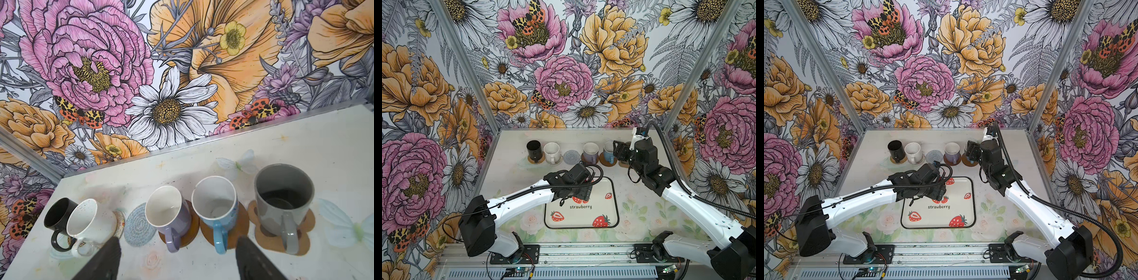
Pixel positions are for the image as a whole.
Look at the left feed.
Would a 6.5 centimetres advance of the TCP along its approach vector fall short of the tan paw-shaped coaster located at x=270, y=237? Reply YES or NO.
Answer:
YES.
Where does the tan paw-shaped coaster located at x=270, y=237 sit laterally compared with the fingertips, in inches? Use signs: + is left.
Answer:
-7.3
